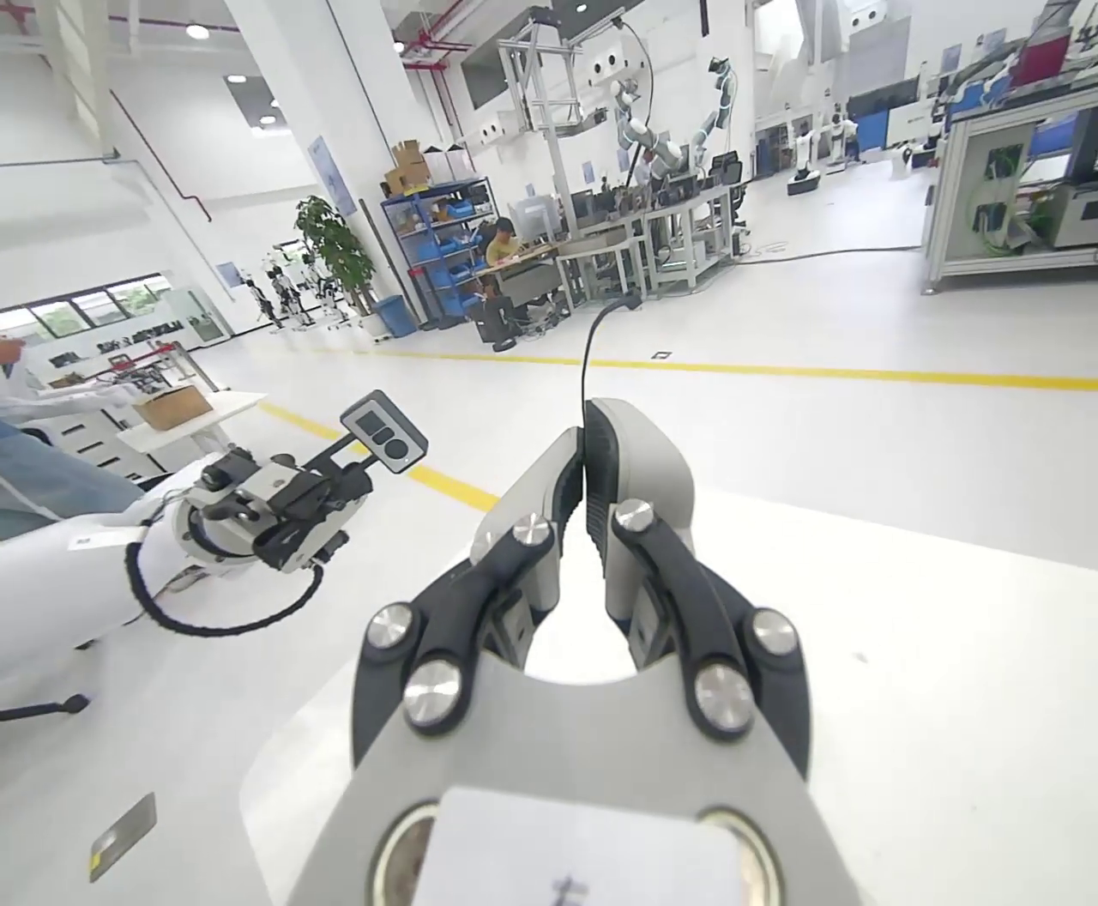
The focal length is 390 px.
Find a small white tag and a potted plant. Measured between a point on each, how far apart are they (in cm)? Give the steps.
Small white tag: pixel (497, 848), depth ≈ 4.5 cm
Potted plant: pixel (326, 231), depth ≈ 480.8 cm
Offset across the image ≈ 404.5 cm
Depth offset = 480.8 - 4.5 = 476.3 cm
Distance = √(offset across the image² + depth offset²) = √(404.5² + 476.3²) = 624.9 cm
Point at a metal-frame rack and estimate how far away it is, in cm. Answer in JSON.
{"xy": [440, 256], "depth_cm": 487.6}
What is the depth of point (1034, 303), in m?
2.045
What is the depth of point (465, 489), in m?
1.963
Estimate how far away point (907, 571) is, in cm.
41.6
